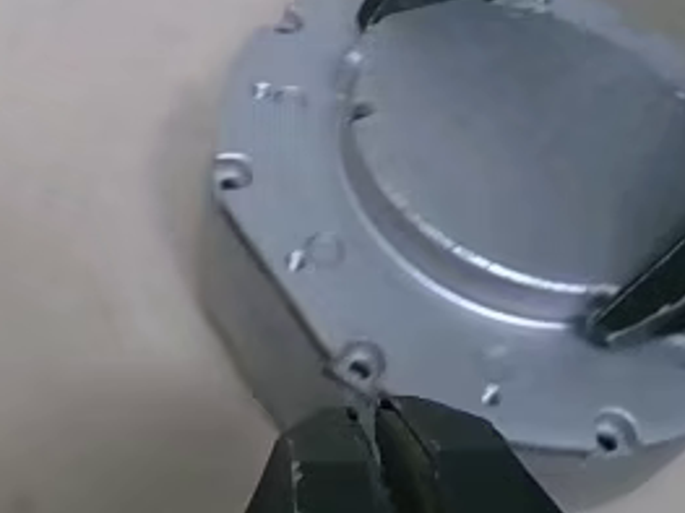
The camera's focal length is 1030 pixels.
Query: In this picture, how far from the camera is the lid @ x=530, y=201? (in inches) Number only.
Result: 5.6
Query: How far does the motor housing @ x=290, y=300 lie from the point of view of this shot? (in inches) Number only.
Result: 5.1
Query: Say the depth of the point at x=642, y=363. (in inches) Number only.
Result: 5.3
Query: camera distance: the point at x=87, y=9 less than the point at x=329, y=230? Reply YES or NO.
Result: NO.
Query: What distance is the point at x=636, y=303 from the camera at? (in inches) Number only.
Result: 5.1
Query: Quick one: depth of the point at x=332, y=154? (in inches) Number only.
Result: 5.7
